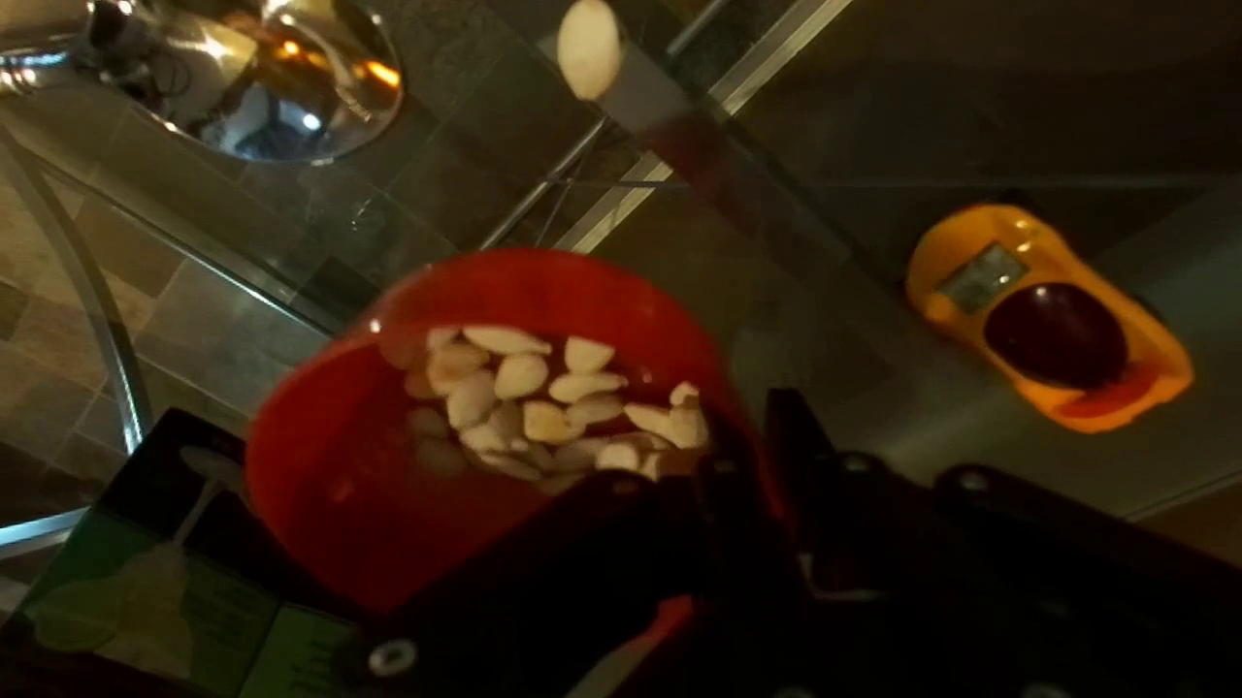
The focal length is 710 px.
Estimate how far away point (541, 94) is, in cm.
15.0
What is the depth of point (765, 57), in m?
0.14
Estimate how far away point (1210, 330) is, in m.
0.18
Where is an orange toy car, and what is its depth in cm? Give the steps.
Position in the image: (1002, 287)
Edges: (1005, 373), (1090, 269)
Size in the image = √((1090 - 1005)² + (373 - 269)²) = 134 px
Physical size ≈ 2.9 cm
Distance = focal length × physical size / size in the image = 710 × 2.9 / 134 = 15.4 cm
